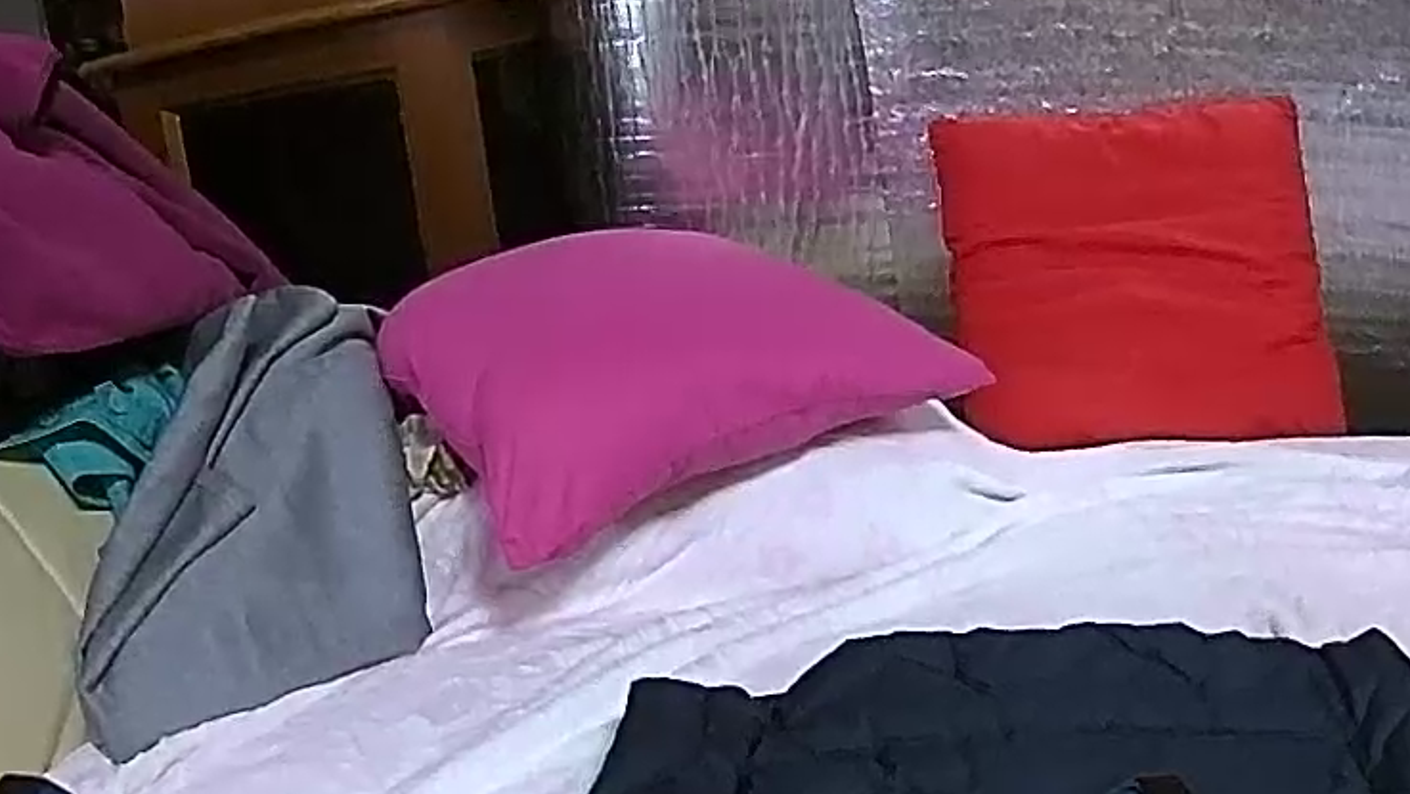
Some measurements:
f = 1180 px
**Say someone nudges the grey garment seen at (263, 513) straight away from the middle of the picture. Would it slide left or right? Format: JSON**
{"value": "left"}

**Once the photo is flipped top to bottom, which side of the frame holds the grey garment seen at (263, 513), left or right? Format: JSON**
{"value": "left"}

